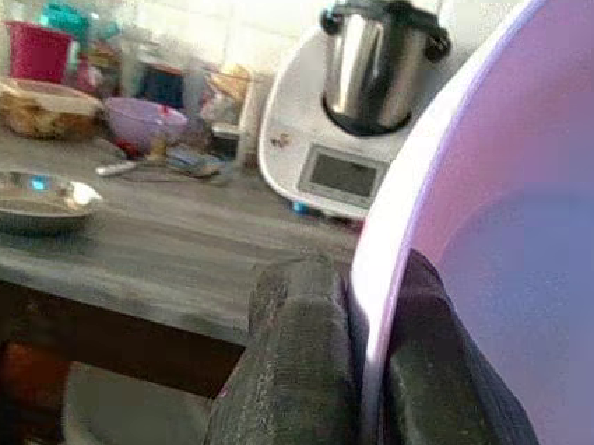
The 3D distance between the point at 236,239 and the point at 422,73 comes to 43.7 centimeters.
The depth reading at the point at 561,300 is 12.6 centimeters.
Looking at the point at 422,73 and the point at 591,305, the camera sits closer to the point at 591,305.
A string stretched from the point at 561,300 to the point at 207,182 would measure 77.9 centimeters.
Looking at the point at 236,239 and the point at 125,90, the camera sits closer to the point at 236,239.
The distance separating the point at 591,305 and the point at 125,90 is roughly 110.7 centimeters.
